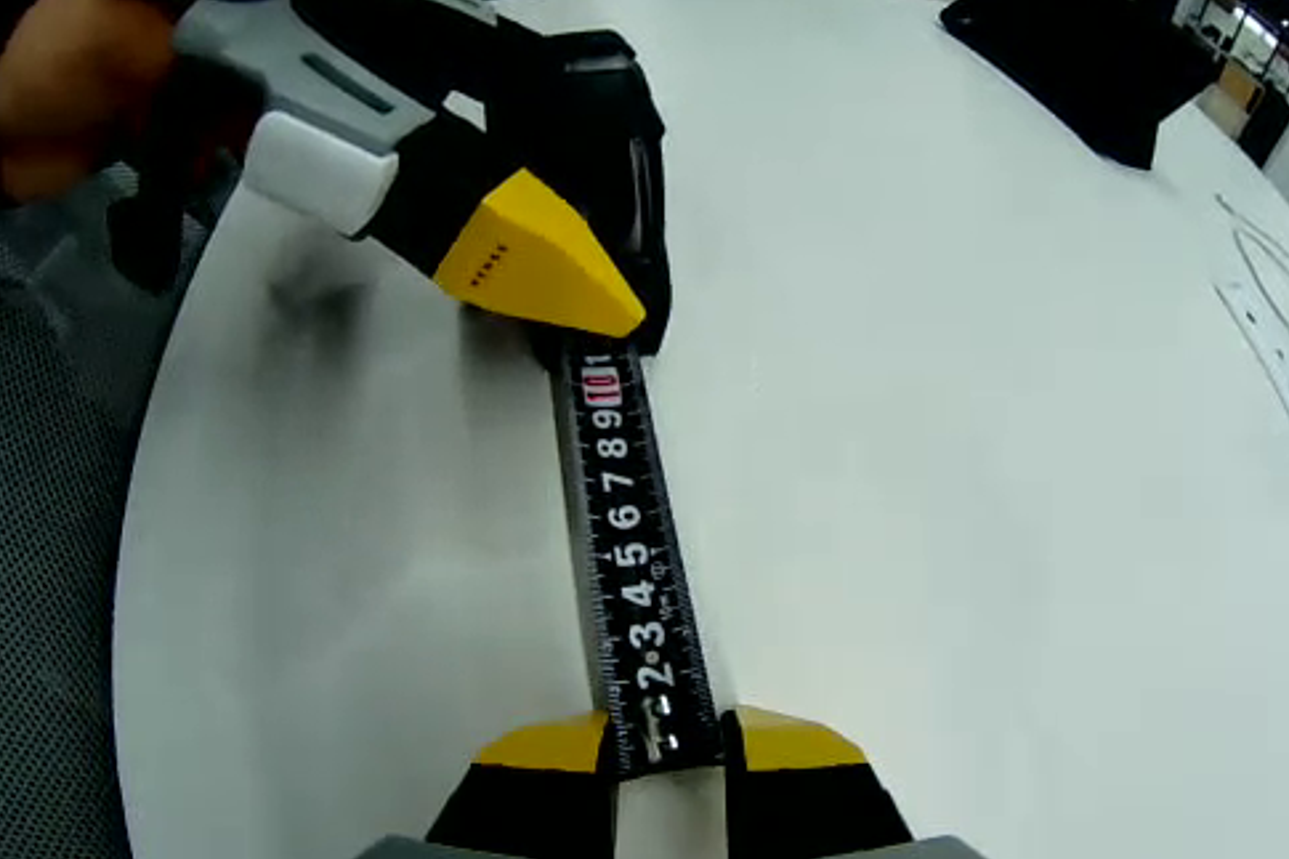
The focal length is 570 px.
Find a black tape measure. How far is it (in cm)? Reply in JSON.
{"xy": [649, 666], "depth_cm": 11.9}
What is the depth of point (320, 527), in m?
0.150
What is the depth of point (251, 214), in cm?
23.2
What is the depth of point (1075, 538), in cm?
14.4
